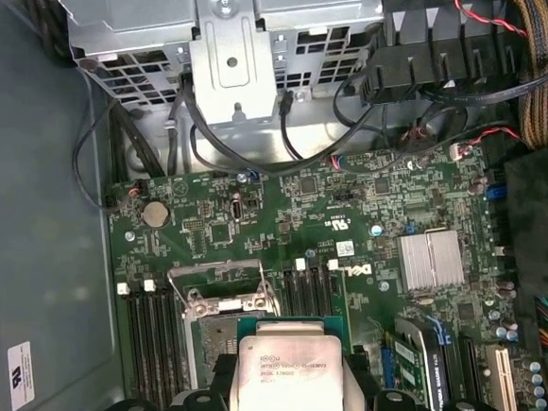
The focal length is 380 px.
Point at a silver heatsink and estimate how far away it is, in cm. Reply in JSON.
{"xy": [430, 256], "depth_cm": 28.5}
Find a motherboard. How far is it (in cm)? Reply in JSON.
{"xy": [390, 251], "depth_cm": 29.5}
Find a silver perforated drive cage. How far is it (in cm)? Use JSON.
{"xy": [248, 44], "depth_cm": 22.3}
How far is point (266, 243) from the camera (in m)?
0.296
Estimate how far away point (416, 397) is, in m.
0.232
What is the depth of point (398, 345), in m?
0.256
